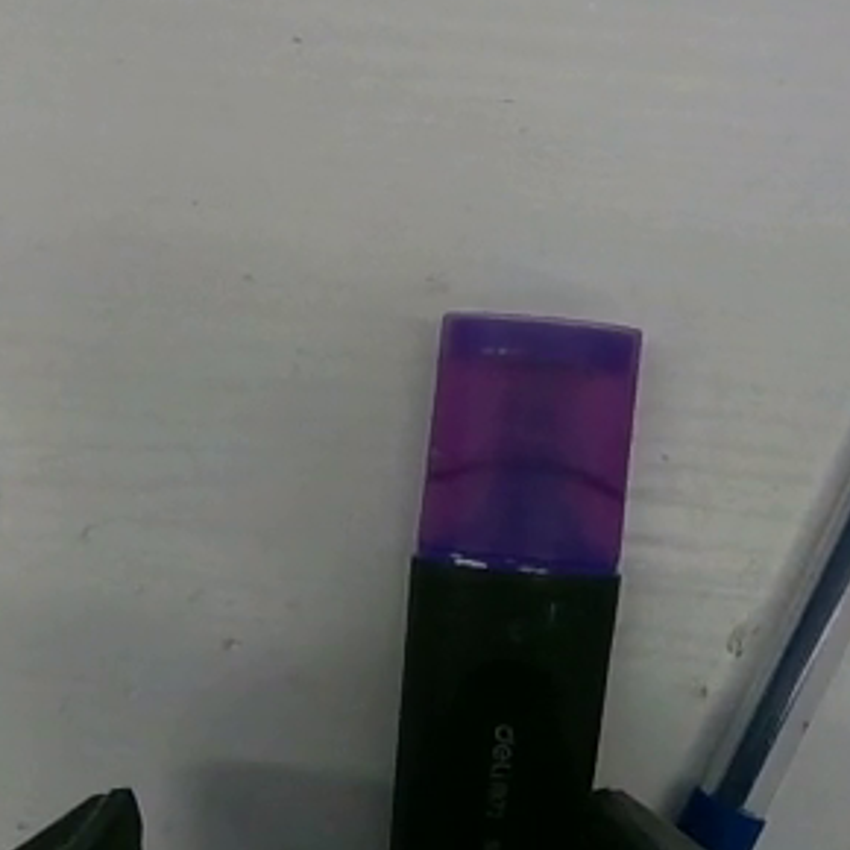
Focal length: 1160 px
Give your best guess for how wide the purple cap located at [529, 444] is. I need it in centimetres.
About 2.6 cm.
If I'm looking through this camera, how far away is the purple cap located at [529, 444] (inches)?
About 5.8 in.
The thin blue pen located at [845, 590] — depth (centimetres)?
About 16.0 cm.
